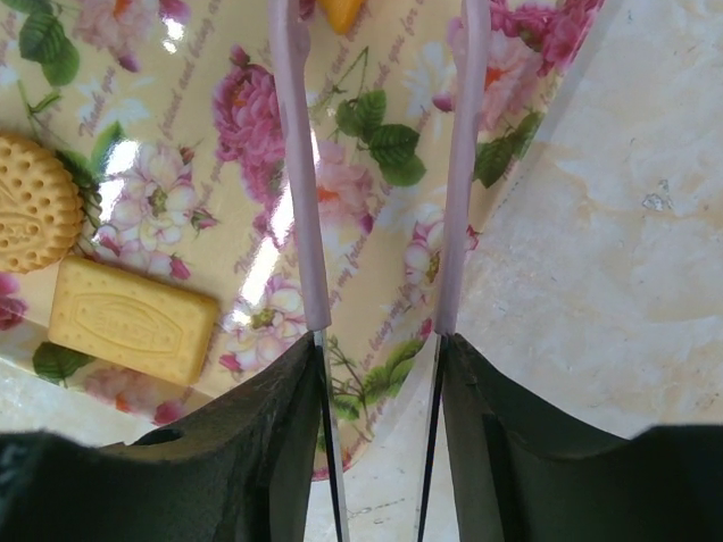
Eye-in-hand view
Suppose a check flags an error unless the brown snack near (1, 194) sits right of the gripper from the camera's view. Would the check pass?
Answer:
no
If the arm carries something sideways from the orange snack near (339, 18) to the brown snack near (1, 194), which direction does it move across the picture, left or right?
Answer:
left
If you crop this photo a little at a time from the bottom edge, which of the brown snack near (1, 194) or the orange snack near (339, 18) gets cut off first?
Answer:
the brown snack
